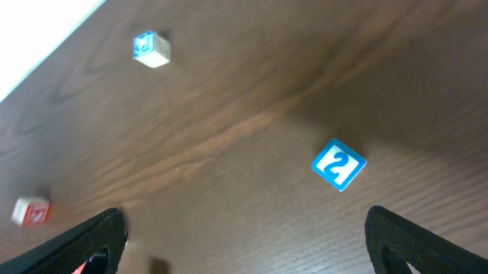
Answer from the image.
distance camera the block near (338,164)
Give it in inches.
7.2 inches.
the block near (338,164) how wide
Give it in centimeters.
2.9 centimeters.
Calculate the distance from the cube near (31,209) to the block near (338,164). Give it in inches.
16.5 inches.
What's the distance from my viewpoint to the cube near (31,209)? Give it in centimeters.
35.2 centimeters.
